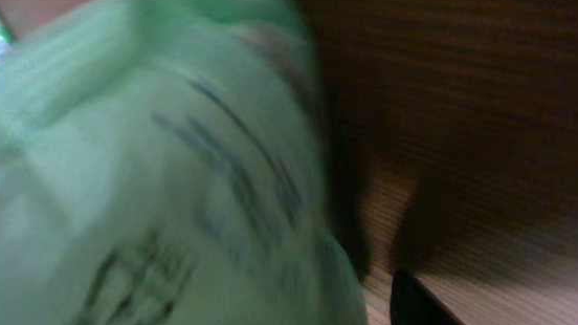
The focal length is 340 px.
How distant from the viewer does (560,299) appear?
65 mm

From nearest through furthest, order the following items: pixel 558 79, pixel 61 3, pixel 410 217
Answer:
pixel 558 79
pixel 410 217
pixel 61 3

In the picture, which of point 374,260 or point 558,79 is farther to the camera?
point 374,260

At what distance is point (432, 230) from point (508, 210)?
19mm

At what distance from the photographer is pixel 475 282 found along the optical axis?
7.7cm

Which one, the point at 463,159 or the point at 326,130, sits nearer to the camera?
the point at 463,159

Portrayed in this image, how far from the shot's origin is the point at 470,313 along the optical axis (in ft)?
0.275

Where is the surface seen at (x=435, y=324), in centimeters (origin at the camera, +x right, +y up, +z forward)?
(2.8, -3.0, 6.2)

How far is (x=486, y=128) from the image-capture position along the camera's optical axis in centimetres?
5.9

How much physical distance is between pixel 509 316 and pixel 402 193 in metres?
0.037

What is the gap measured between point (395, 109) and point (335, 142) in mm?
20

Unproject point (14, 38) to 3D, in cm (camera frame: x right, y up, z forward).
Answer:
(-22.9, 10.4, 29.2)

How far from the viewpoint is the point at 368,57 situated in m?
0.069

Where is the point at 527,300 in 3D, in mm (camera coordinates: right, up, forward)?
(51, -30, 70)

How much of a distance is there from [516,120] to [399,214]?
38 millimetres

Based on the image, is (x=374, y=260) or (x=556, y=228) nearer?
(x=556, y=228)

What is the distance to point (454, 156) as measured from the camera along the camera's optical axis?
0.067 m

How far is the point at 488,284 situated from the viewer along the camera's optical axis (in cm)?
7.5

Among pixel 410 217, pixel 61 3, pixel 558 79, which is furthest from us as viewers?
pixel 61 3

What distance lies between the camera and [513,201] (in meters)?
0.063

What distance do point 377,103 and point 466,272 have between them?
0.147 ft

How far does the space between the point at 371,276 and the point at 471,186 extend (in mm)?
52

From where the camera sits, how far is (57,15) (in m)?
0.185
